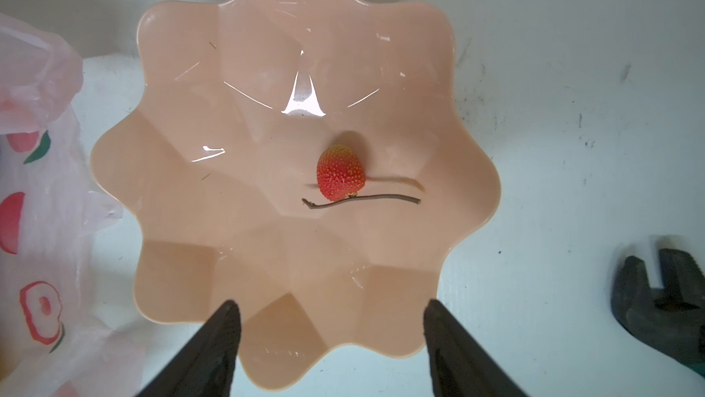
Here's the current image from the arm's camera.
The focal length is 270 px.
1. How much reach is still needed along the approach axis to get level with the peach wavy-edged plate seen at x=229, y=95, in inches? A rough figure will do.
The approach depth from the fingertips to the peach wavy-edged plate seen at x=229, y=95 is about 6 inches.
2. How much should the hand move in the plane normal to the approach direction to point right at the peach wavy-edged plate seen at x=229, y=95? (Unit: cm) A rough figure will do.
The alignment correction needed for the peach wavy-edged plate seen at x=229, y=95 in the tool frame is 8 centimeters left and 4 centimeters up.
